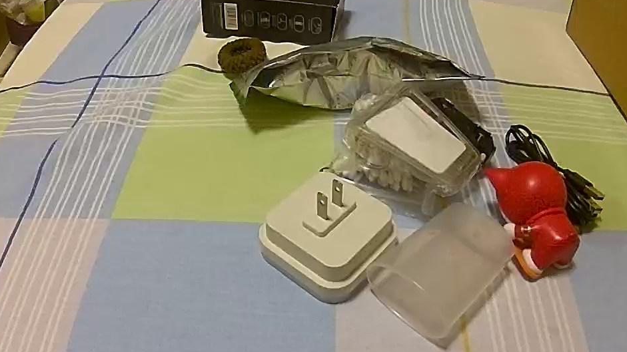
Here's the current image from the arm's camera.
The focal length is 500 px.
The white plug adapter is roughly 6.0 centimetres across.
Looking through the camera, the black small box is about 41.2 centimetres away.
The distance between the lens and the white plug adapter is 26.8 centimetres.
